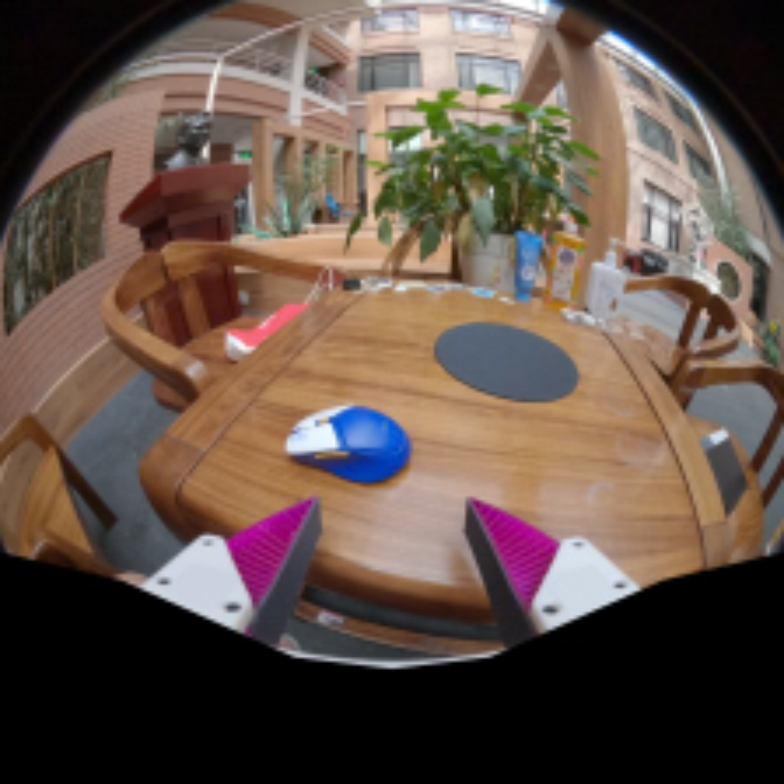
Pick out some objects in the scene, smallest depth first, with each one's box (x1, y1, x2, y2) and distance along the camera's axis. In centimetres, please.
1. blue and white mouse: [287, 406, 410, 483]; 23.9 cm
2. black round mat: [434, 322, 578, 402]; 39.8 cm
3. wooden chair: [294, 598, 504, 658]; 43.6 cm
4. white pump bottle: [584, 238, 626, 318]; 53.1 cm
5. blue tube: [514, 231, 542, 301]; 56.3 cm
6. wooden podium: [119, 164, 248, 410]; 106.9 cm
7. wooden chair: [102, 242, 322, 410]; 123.1 cm

